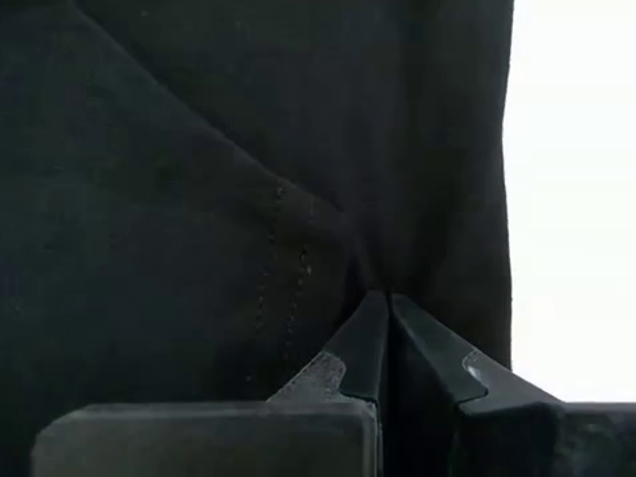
Q: How far apart are the point at (427, 297) and the point at (379, 221) in real space, point to point?
1) 0.024 metres
2) 0.053 metres
A: 1) 0.024 metres
Q: Estimate, in the real 3D scene, the distance from the point at (11, 174) to the point at (496, 196).
1) 0.121 metres
2) 0.242 metres
A: 1) 0.121 metres
Q: I'd like the distance from the camera to the point at (427, 297).
1) 0.433 metres
2) 0.059 metres
3) 0.115 metres
4) 0.223 metres
A: 3) 0.115 metres
Q: Find the distance between the point at (207, 400) and the point at (190, 330).
A: 0.019 metres
Q: Is the point at (412, 167) in excess of 0.24 metres from the lens?
1) No
2) Yes
A: 1) No
Q: Looking at this photo, what's the depth of the point at (11, 174)?
1) 0.173 metres
2) 0.278 metres
3) 0.108 metres
4) 0.067 metres
A: 3) 0.108 metres
